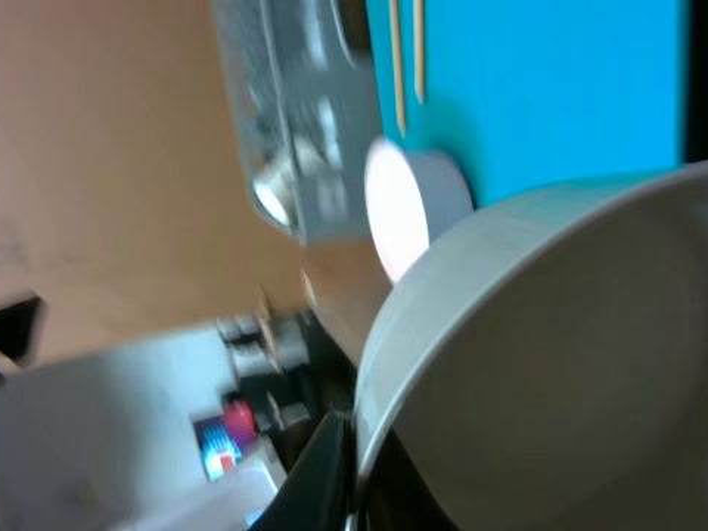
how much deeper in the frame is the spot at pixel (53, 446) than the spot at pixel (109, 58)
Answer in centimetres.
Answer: The gap is 272.7 cm.
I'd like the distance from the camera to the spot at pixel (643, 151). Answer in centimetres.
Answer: Roughly 21.2 cm from the viewpoint.
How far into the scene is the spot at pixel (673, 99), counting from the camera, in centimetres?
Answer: Approximately 19.4 cm.
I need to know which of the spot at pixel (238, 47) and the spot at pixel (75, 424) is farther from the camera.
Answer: Looks like the spot at pixel (75, 424).
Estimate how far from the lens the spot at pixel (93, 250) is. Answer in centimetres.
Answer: Its depth is about 92.9 cm.
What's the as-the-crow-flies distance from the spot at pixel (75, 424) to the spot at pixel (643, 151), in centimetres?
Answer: They're about 426.4 cm apart.
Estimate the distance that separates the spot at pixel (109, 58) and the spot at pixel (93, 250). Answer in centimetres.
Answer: Looks like 36.0 cm.
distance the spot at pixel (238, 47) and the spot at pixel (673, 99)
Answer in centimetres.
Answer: Close to 81.3 cm.
